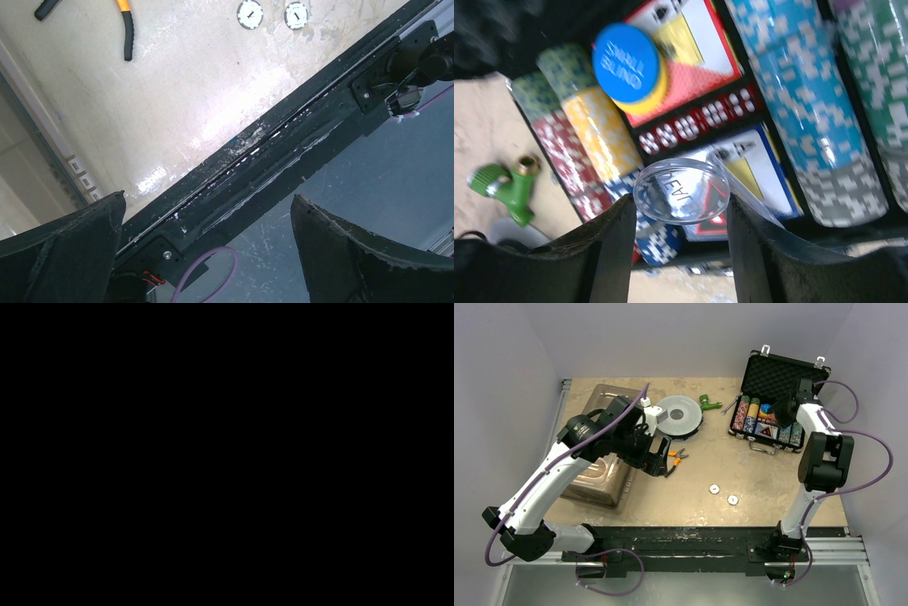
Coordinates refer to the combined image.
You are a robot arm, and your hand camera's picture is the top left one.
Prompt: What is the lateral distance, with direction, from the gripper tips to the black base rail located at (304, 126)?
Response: right by 6.0 inches

